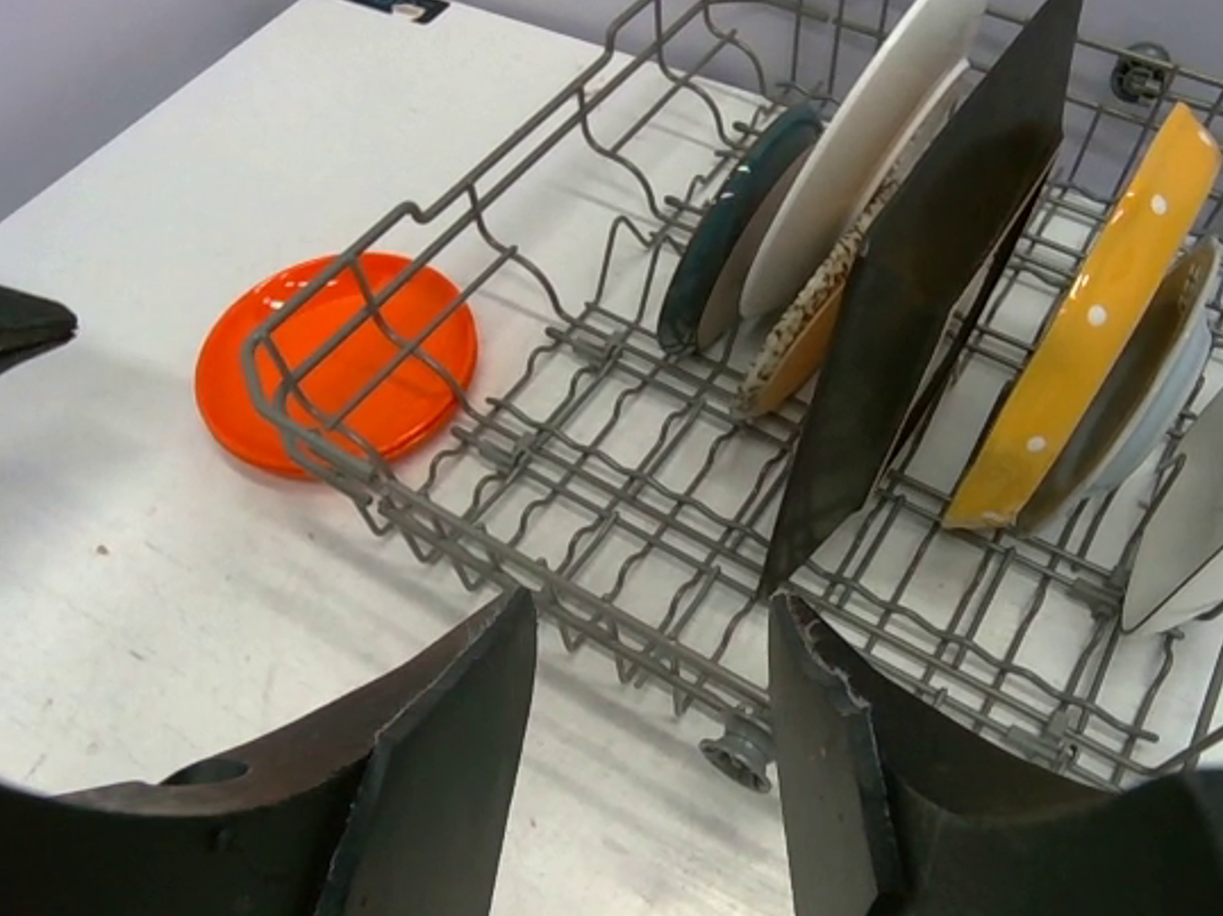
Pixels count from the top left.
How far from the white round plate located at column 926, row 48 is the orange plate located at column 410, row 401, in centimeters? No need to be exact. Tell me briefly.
About 30 cm apart.
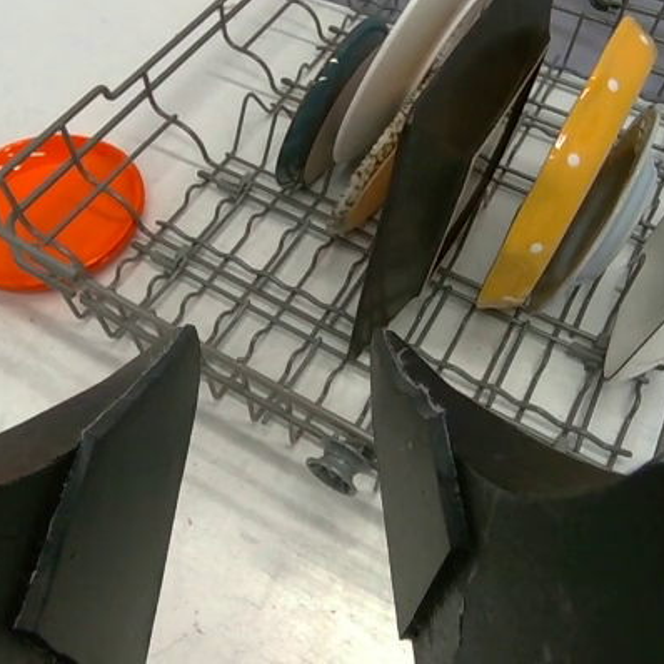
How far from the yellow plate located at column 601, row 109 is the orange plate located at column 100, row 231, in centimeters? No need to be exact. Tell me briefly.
About 35 cm apart.
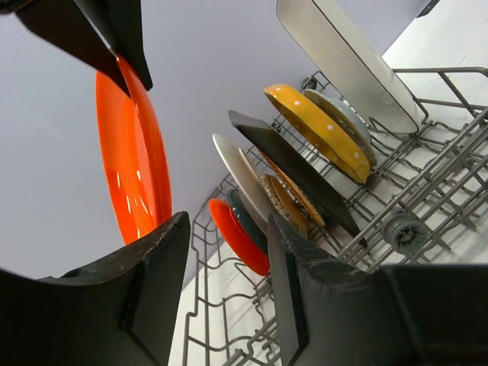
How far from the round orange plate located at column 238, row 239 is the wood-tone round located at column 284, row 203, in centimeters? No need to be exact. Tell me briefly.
About 8 cm apart.
